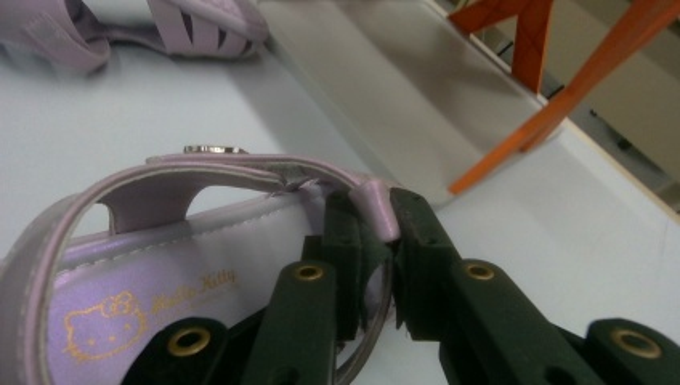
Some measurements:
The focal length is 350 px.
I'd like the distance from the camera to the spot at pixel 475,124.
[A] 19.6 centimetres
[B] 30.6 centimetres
[B] 30.6 centimetres
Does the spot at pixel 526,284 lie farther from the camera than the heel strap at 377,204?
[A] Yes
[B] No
[A] Yes
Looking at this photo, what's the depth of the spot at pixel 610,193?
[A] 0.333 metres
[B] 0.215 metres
[A] 0.333 metres
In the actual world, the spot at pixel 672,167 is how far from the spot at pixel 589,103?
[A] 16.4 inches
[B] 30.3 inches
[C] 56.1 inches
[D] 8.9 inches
[A] 16.4 inches
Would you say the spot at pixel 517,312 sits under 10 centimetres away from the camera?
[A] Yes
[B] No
[A] Yes
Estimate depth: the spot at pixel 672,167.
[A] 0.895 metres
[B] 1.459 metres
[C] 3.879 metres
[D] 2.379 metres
[B] 1.459 metres
